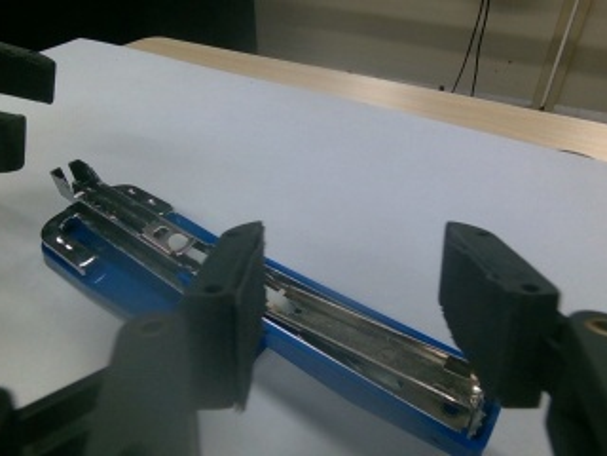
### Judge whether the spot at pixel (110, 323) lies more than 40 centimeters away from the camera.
no

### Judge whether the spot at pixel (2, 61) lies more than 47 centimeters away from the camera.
no

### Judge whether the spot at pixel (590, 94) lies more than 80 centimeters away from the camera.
yes

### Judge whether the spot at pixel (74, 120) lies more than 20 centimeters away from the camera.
yes

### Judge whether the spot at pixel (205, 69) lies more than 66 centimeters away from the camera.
no

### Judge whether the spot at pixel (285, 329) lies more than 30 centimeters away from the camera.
no

